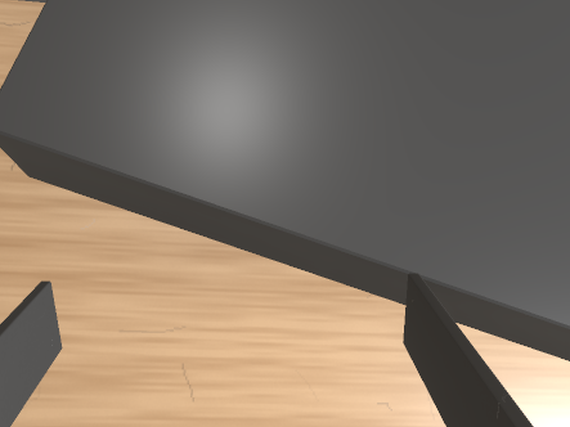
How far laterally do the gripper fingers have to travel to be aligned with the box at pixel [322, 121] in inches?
Right by 1.1 inches.

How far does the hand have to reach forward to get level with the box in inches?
1.0 inches.

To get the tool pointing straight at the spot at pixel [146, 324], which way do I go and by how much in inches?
Left by 1.2 inches, then down by 0.8 inches.

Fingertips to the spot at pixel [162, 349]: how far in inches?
1.7 inches.

